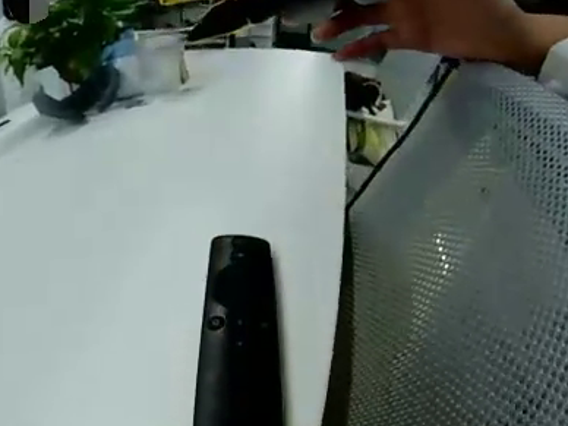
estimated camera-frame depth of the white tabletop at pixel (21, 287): 165 mm
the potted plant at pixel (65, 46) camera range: 434 mm
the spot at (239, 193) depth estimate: 266 mm
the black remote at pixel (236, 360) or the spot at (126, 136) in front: the black remote at pixel (236, 360)
